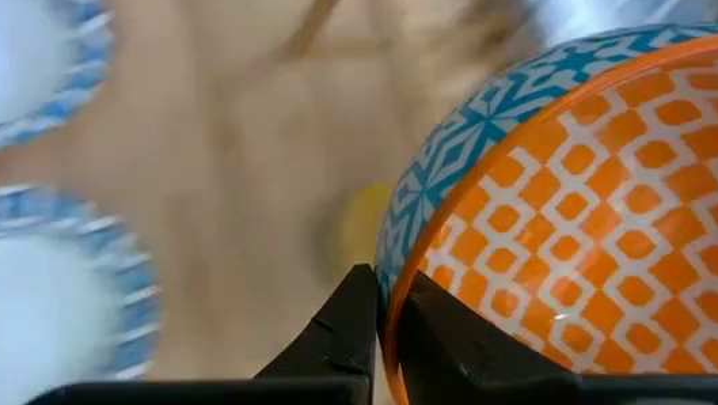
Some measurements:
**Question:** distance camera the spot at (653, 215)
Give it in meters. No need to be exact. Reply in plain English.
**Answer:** Somewhere near 0.14 meters.

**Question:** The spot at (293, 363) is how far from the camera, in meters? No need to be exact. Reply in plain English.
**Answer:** It's about 0.06 meters away.

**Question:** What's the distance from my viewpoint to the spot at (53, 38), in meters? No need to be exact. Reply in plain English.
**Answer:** Estimated at 0.36 meters.

